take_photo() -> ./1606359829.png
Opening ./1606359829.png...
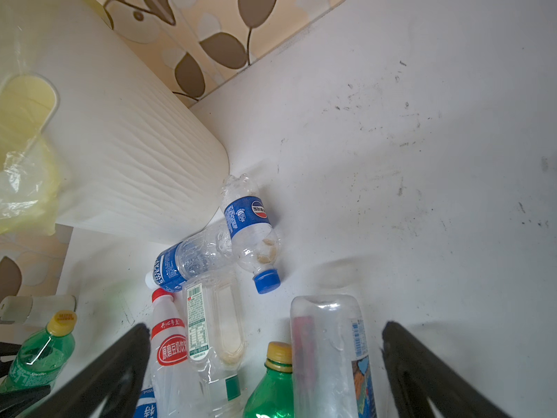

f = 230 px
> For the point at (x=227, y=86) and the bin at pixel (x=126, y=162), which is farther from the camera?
the point at (x=227, y=86)
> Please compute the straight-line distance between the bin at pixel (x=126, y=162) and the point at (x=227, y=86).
Looks like 0.344 m.
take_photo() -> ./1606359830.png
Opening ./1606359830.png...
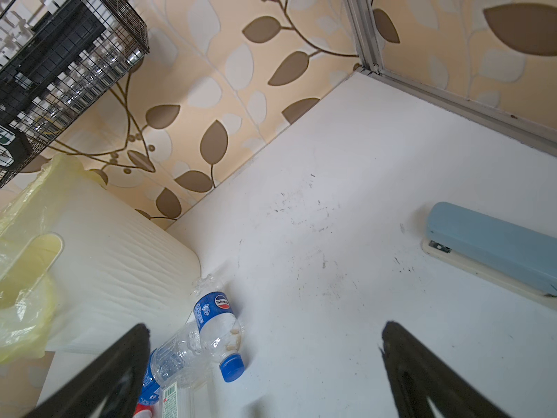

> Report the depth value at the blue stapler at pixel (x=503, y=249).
I'd estimate 0.216 m.
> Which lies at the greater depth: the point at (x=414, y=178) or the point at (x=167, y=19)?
the point at (x=167, y=19)
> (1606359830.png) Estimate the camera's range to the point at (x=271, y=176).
Looks like 0.542 m.
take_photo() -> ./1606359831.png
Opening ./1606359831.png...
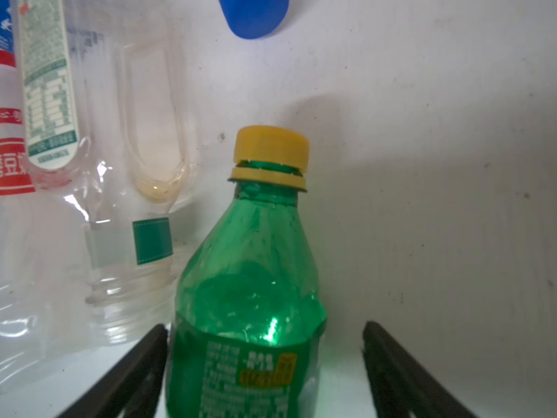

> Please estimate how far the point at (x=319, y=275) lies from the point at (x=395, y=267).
Roughly 0.036 m.
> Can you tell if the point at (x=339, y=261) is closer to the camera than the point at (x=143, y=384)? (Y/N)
N
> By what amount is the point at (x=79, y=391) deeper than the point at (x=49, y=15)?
The point at (x=79, y=391) is 0.070 m farther back.
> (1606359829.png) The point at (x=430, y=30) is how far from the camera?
Approximately 0.334 m.
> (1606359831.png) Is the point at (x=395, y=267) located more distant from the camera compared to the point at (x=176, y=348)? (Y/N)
Y
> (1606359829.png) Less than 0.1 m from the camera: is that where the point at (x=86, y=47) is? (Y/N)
N
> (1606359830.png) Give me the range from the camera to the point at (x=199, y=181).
About 0.643 m.
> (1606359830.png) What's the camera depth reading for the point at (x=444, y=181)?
Approximately 0.332 m.
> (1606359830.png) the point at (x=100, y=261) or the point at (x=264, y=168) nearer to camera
The point at (x=100, y=261) is the nearer one.
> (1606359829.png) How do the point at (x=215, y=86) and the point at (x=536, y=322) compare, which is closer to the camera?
The point at (x=536, y=322) is closest.
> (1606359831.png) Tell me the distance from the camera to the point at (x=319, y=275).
0.123 m.
